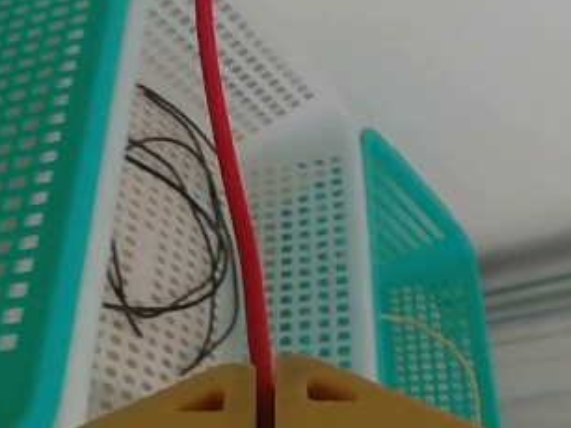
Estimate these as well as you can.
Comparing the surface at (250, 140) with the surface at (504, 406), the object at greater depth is the surface at (504, 406).
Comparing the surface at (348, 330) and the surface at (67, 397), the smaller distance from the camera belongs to the surface at (67, 397).
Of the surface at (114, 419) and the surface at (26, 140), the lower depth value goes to the surface at (114, 419).
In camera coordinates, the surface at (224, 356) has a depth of 53 centimeters.
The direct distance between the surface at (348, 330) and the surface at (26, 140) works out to 27 centimeters.
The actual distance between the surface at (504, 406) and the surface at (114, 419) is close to 96 centimeters.
